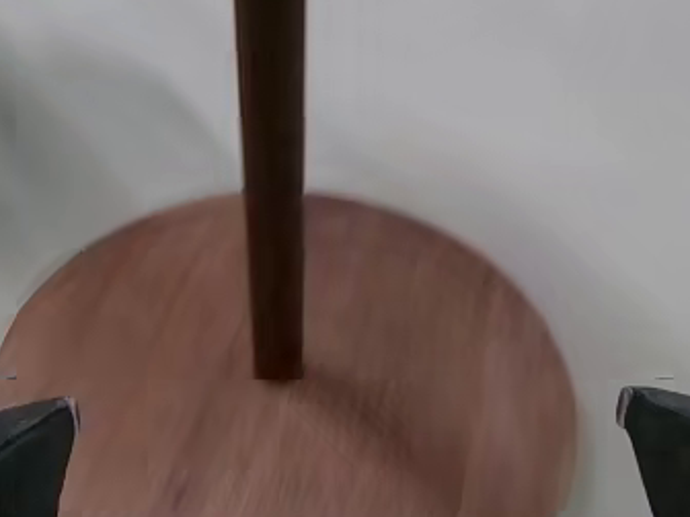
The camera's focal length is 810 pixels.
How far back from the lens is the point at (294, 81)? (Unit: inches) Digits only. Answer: 5.2
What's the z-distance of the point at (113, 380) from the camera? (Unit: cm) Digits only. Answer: 17.8
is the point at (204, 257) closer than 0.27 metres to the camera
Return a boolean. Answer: True
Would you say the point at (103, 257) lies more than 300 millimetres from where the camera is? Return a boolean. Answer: False
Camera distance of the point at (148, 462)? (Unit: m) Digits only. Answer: 0.162
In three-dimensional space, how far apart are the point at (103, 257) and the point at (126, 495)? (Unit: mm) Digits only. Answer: 73
